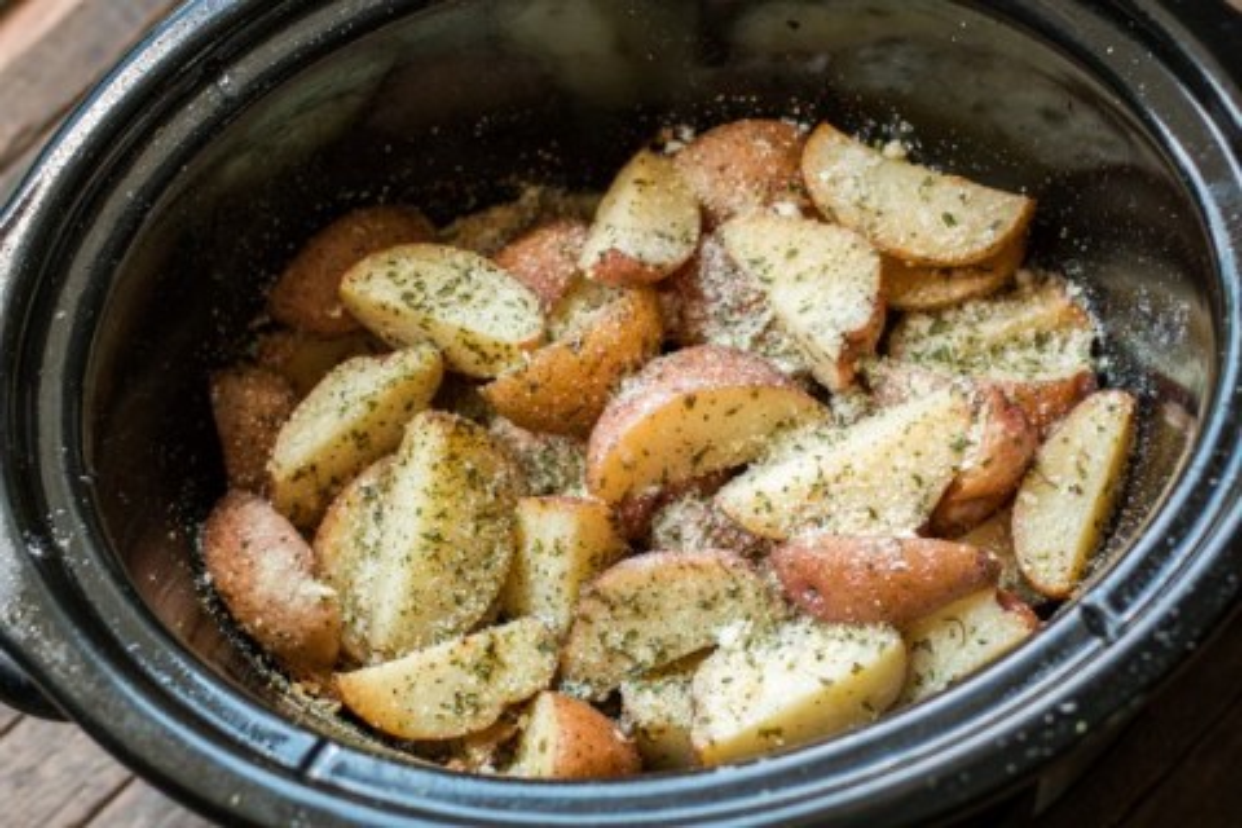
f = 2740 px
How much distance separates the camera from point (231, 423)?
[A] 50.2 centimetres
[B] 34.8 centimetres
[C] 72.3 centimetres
[C]
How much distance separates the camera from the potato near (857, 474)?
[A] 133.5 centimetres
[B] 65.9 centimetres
[B]
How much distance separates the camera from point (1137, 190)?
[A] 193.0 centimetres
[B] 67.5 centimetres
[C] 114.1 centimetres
[B]
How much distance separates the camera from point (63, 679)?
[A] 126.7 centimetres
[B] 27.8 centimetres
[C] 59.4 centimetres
[C]
